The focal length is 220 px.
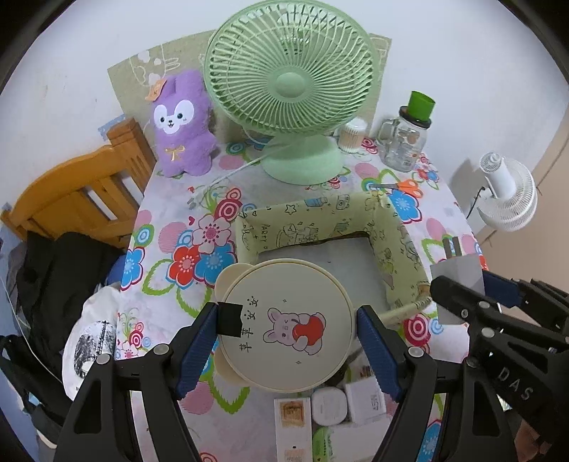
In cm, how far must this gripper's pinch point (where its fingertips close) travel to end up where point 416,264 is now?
17.3

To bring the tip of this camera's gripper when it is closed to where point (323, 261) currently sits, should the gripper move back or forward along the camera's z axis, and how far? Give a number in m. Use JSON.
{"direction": "forward", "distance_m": 0.190}

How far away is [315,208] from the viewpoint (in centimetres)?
26.2

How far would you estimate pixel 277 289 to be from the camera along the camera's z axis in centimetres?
11.4

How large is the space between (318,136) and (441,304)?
0.445 m

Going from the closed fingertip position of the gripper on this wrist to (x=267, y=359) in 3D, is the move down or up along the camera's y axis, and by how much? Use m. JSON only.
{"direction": "down", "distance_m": 0.023}

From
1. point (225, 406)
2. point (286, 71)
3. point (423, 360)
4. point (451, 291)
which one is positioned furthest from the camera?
point (225, 406)

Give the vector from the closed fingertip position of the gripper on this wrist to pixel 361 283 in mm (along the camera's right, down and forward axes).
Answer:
(109, 17, 174)

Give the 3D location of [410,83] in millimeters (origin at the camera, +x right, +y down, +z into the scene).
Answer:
(303, -402, 355)

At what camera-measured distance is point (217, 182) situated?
41.1 cm

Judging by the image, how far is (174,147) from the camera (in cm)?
35.3

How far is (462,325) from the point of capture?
266 millimetres

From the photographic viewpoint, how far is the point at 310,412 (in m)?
0.209

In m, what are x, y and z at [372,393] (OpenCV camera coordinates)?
(0.106, 0.181, 0.212)

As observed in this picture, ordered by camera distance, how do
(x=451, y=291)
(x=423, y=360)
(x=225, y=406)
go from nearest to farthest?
(x=423, y=360) → (x=451, y=291) → (x=225, y=406)

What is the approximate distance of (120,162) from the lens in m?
0.396

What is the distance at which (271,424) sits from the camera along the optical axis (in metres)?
0.215

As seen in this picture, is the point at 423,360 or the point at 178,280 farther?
the point at 178,280

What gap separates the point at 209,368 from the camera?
25.1 cm

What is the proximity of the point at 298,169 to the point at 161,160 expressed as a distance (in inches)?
11.42

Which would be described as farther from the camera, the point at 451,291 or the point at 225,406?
the point at 225,406

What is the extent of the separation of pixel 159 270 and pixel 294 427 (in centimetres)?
30.9

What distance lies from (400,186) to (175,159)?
47.5 centimetres

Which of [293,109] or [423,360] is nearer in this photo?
[423,360]

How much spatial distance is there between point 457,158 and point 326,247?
696 millimetres

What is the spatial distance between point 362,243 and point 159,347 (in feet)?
1.045

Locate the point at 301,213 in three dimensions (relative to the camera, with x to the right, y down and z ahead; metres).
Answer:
(0.017, -0.042, 0.262)
